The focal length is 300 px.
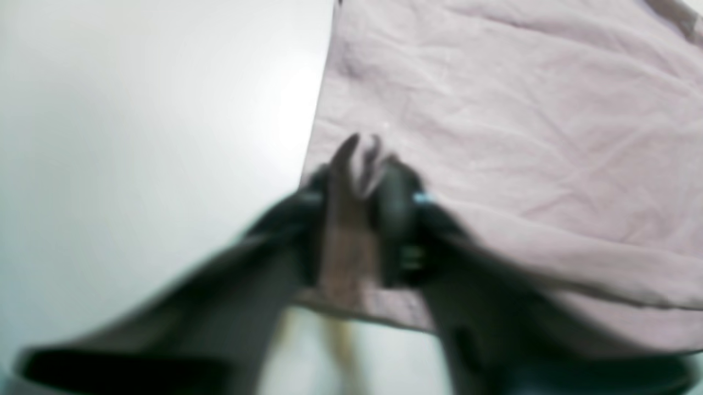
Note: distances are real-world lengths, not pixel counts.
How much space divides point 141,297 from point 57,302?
0.041 metres

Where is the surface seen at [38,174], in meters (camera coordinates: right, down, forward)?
(-0.177, -0.015, 0.162)

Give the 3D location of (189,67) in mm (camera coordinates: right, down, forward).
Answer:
(-105, -83, 185)

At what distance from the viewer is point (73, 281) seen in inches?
6.15

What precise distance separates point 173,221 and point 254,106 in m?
0.084

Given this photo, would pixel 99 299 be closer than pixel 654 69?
Yes

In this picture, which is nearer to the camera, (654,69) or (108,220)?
(108,220)

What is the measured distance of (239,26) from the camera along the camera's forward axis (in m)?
0.195

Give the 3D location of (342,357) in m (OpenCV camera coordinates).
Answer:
(-0.009, 0.092, 0.175)

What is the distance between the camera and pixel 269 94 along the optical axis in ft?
0.627

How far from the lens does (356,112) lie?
0.203 m

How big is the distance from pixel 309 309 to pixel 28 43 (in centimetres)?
22.9

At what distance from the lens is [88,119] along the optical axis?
0.171m

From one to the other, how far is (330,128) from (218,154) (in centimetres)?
7.1

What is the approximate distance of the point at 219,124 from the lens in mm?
183

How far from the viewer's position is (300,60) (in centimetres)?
19.9

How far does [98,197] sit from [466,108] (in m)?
0.239

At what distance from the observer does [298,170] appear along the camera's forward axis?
0.611ft

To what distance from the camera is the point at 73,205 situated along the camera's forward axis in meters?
0.162

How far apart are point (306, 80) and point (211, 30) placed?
6.8 cm
